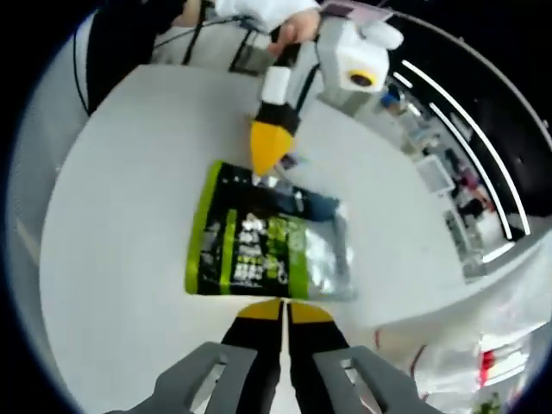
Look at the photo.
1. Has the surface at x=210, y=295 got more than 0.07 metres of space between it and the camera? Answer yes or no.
yes
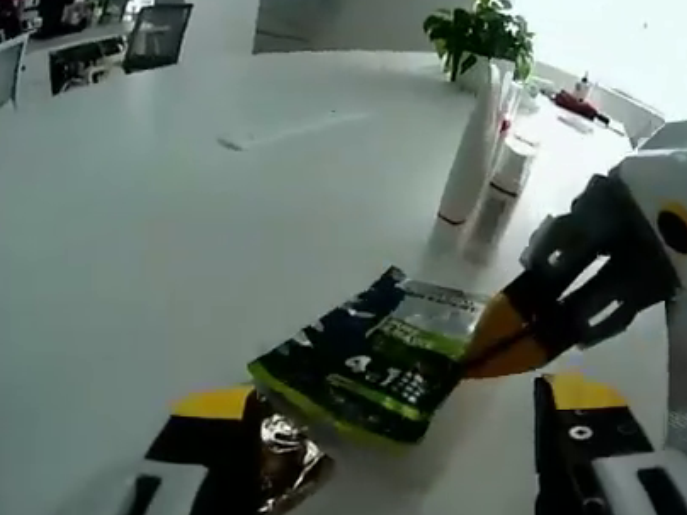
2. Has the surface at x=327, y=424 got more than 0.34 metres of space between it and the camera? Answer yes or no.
no
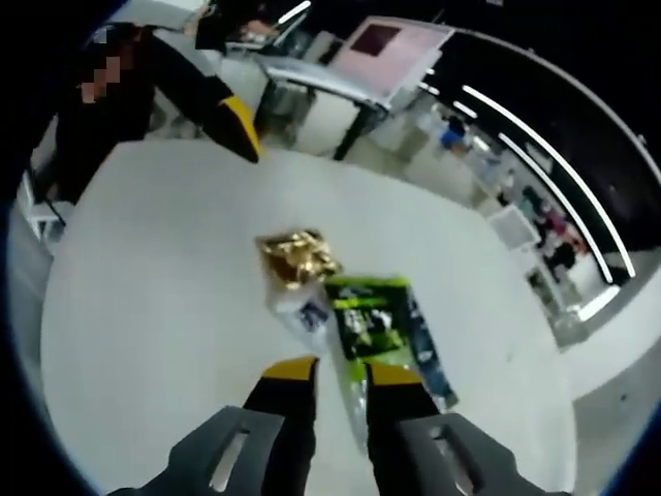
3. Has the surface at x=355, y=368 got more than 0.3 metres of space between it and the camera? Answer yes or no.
no
